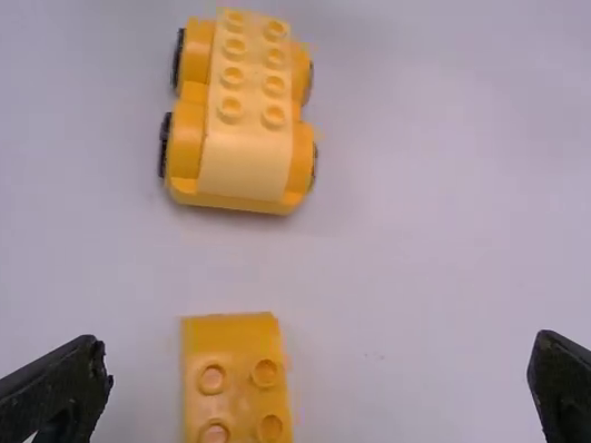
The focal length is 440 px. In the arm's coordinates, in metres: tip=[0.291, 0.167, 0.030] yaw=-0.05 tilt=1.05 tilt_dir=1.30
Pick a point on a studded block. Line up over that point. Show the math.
Studded block: at (237, 387)
Where the gripper would land: (263, 390)
Gap right in the image ≈ -0.007 m
Gap up in the image ≈ 0.001 m
Image right, in the arm's axes = (cos(yaw), sin(yaw)) = (cos(-0.05), sin(-0.05)) = (0.999, -0.050)
Image up, in the arm's axes = (-sin(yaw), cos(yaw)) = (0.050, 0.999)
Move = gap right × image right + gap up × image up = -0.007 × (0.999, -0.050) + 0.001 × (0.050, 0.999) = (-0.007, 0.001) m
New position = tip + move = (0.291, 0.167) + (-0.007, 0.001) = (0.284, 0.168) m
Distance to move = √((-0.007)² + 0.001²) = 0.007 m
Lined up already (within 0.02 m)? 0.007 < 0.02, so yes
